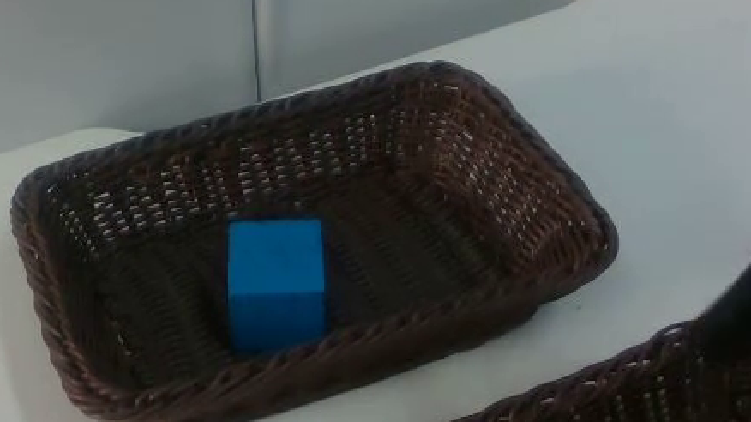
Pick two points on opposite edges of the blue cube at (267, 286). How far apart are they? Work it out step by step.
Real span ≈ 5.0 cm
Edge pixels: (227, 286), (326, 286)
Apparent span = 326 − 227 = 99 px
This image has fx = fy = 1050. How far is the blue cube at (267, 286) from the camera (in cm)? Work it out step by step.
Distance from the camera = focal length × real span ÷ apparent span = 1050 × 5.0 ÷ 99 = 53.0 cm
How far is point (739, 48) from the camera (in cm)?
75.6
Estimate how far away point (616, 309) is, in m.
0.594
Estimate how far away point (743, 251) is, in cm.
62.0
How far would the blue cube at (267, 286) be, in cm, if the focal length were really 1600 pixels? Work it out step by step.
Distance from the camera = focal length × real span ÷ apparent span = 1600 × 5.0 ÷ 99 = 80.8 cm
